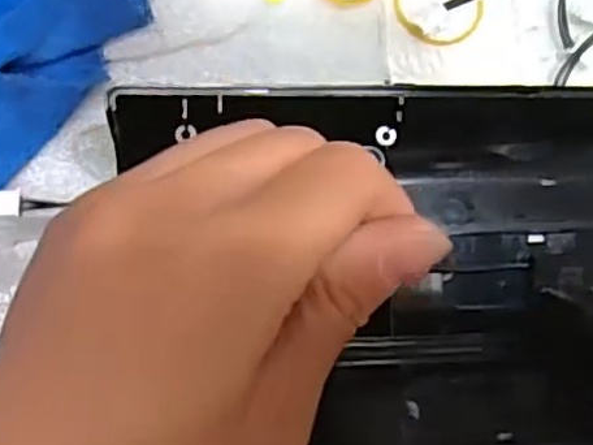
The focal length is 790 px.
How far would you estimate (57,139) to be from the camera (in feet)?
0.739

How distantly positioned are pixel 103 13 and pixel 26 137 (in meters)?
0.041

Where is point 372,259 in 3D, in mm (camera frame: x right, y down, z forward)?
(16, 7, 166)

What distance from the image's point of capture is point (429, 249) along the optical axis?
167mm

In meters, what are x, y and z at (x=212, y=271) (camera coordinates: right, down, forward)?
(-0.015, 0.008, 0.140)

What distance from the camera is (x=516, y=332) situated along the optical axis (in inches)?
9.31

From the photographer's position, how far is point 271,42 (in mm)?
237

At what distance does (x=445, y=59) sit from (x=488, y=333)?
84mm

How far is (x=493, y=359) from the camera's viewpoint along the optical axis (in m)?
0.237

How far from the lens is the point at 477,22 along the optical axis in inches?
9.59

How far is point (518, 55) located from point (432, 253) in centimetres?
10.7

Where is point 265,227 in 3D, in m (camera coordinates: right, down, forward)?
(-0.006, 0.001, 0.145)

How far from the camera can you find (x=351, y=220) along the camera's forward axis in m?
0.161

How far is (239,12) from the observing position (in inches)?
9.27

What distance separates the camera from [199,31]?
231 mm
